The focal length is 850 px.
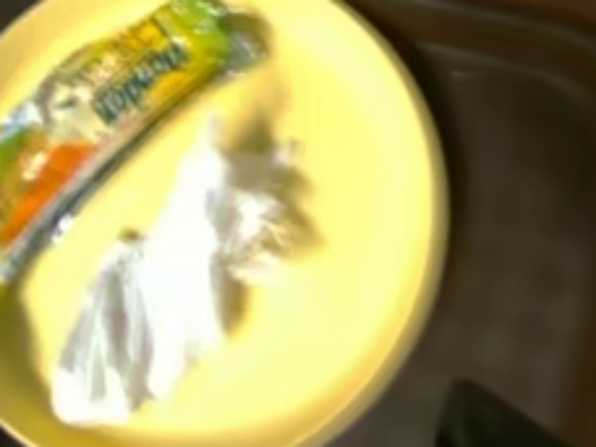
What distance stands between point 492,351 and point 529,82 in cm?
8.9

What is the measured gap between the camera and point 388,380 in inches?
11.36

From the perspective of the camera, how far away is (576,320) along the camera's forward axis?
0.287 m

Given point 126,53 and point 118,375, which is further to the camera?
point 126,53

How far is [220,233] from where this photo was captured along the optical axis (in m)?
0.276

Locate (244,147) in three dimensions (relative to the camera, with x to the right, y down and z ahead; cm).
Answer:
(-2.0, -2.7, 30.3)

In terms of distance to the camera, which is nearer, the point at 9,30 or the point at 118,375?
the point at 118,375

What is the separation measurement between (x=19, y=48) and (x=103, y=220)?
74mm

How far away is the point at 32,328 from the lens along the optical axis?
0.305 m

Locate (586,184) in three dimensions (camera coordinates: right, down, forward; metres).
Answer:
(0.088, -0.013, 0.293)

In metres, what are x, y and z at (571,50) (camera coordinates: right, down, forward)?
(0.088, -0.058, 0.302)

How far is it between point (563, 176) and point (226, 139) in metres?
0.110

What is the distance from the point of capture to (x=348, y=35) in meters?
0.290

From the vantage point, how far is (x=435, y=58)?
0.306 metres

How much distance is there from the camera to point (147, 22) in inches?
11.98

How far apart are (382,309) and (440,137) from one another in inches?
2.47

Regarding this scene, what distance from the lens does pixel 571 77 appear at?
0.299 metres

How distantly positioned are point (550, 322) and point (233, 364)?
10.0 cm

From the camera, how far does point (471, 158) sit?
0.980 feet

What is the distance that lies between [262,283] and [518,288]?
3.17 inches
